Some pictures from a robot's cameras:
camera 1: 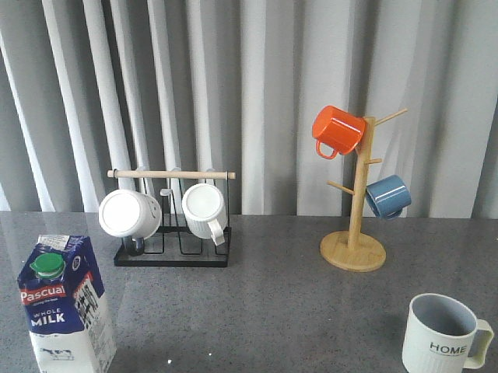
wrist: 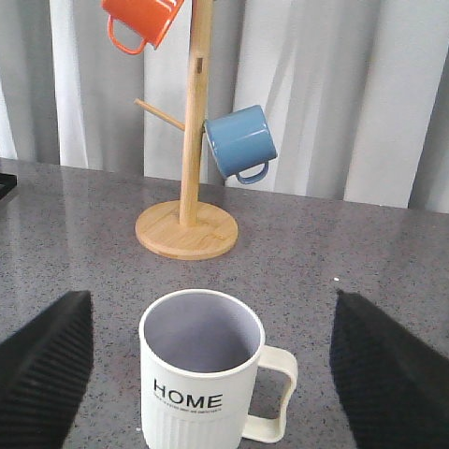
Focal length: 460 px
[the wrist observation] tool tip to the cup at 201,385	17.3 cm
